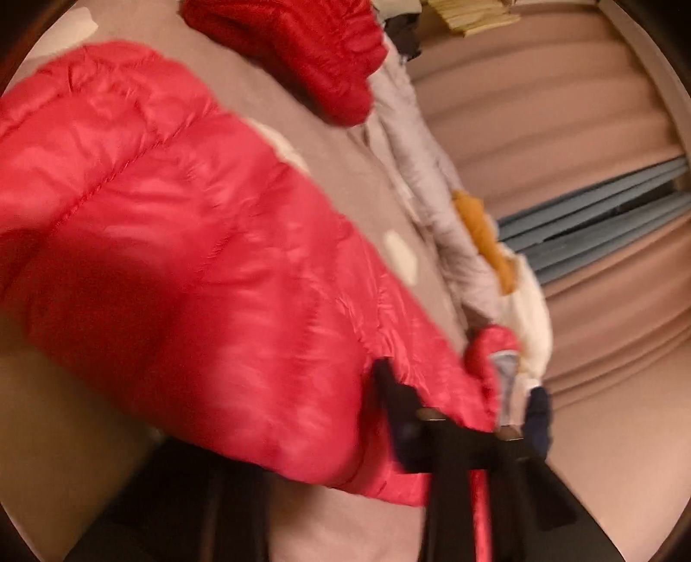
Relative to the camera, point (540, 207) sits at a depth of 37.3 in.
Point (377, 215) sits 11.4 in from the camera.
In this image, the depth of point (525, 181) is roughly 37.2 in.
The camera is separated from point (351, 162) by 11.2 in.
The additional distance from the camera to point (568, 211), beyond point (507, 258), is 10.9 in.
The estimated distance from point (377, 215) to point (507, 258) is 19.6 in.
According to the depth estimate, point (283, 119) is 7.6 in from the camera.
